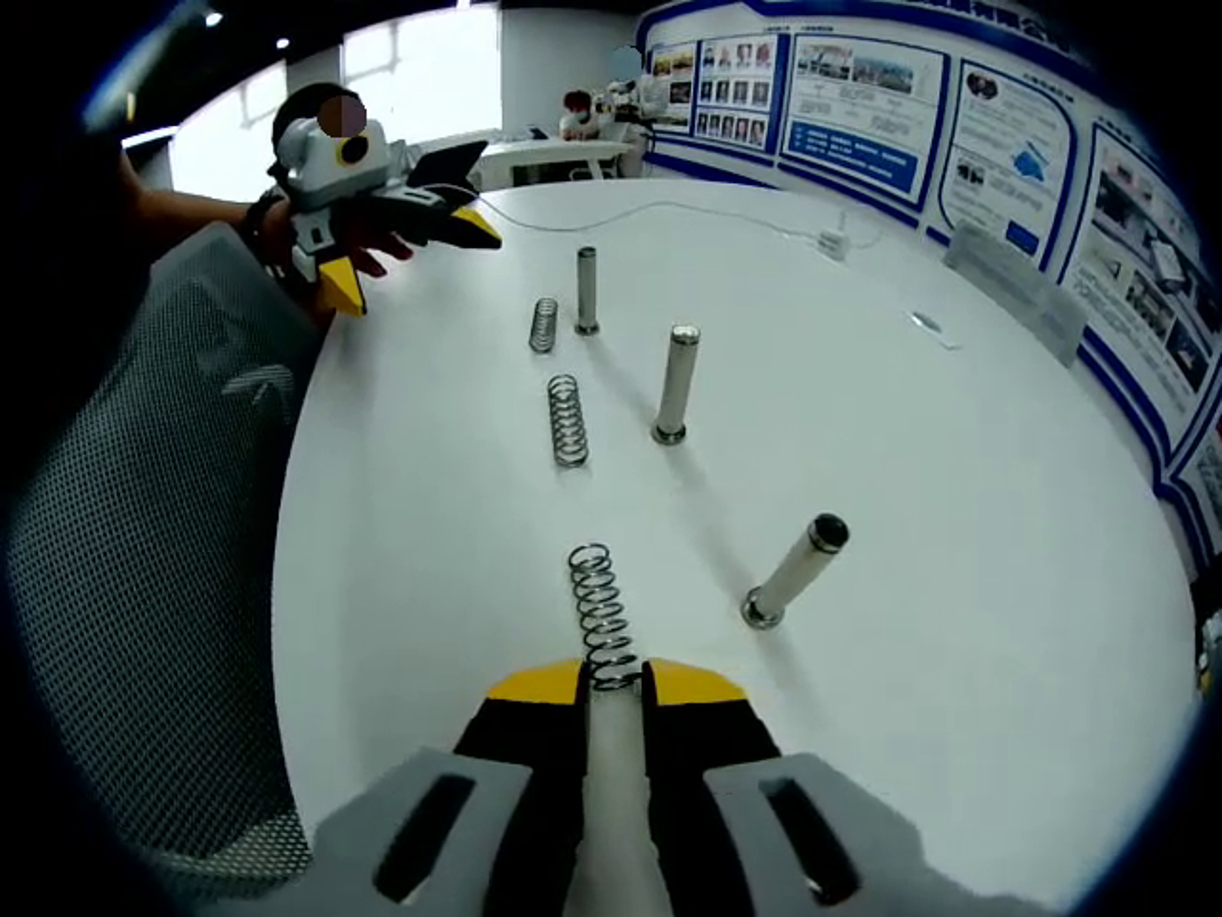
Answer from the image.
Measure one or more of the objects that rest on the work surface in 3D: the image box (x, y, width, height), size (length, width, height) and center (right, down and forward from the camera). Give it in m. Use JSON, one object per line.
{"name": "metal rod", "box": [741, 514, 109, 116], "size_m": [0.015, 0.011, 0.059], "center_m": [0.056, 0.039, 0.116]}

